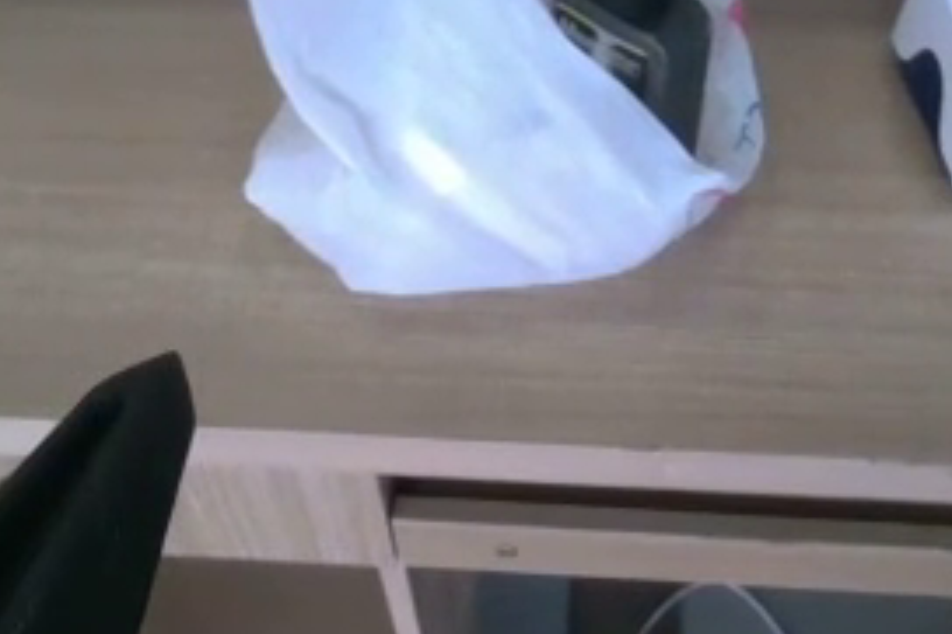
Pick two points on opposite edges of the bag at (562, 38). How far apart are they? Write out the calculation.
Real size ≈ 21.0 cm
Edges: (260, 38), (743, 38)
Size in pixels = 743 - 260 = 483 px
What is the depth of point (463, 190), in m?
0.456
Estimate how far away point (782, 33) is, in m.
0.590
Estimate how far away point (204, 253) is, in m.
0.507
